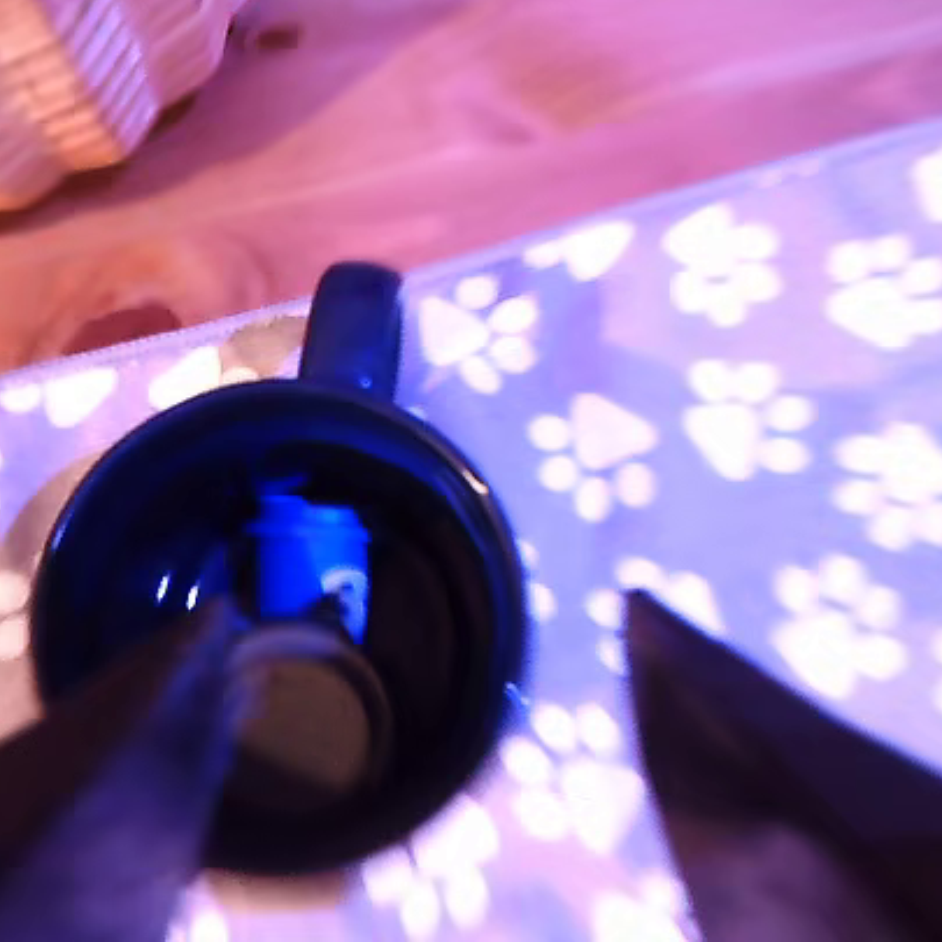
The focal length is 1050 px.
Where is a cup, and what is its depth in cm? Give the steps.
Position in the image: (380, 710)
Endpoints: (160, 414), (463, 785)
Apparent span = sqrt((463 - 160)^2 + (785 - 414)^2) = 479 px
True span ≈ 7.8 cm
Depth = focal length * true span / apparent span = 1050 * 7.8 / 479 = 17.1 cm
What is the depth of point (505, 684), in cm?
17.0
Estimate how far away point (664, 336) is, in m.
0.278
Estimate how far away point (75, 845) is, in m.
0.084
